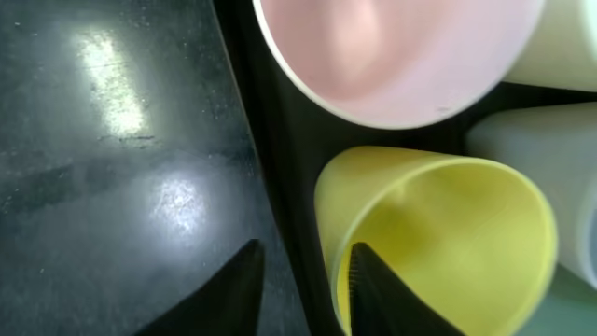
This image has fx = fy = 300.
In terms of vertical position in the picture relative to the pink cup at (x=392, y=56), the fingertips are further down.
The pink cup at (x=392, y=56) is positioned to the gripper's right.
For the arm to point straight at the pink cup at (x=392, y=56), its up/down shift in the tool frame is 58 mm up.
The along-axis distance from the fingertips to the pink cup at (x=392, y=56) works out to 90 mm.
